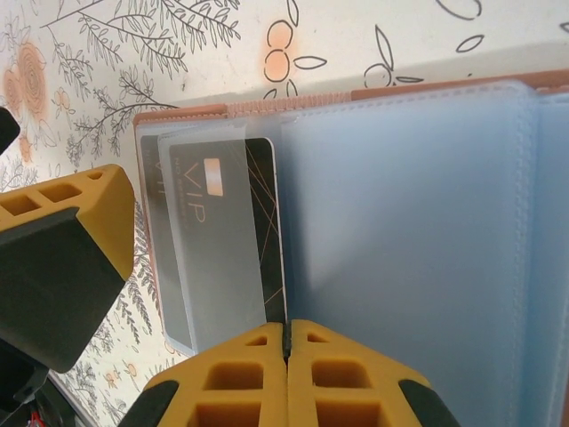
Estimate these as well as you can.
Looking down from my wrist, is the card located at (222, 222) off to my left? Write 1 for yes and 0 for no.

1

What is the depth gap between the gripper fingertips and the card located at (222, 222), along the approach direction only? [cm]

~2.8 centimeters.

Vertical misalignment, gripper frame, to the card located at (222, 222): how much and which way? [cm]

Up: 2.1 centimeters.

